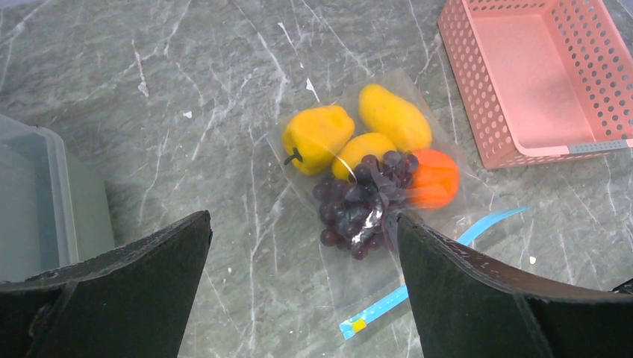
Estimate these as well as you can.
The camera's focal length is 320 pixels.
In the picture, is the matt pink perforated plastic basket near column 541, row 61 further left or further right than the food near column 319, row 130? right
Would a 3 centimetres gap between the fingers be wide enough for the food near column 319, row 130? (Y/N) N.
